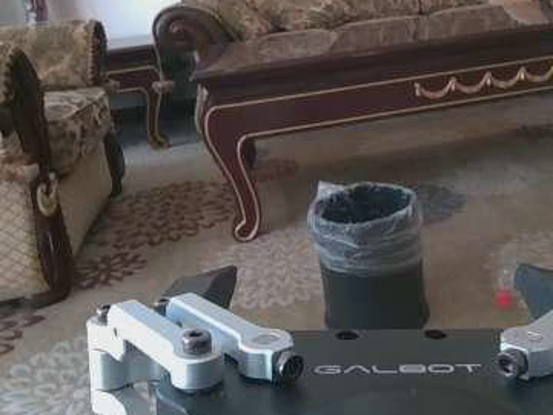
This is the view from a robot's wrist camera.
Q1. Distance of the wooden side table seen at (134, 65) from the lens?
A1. roughly 279.2cm

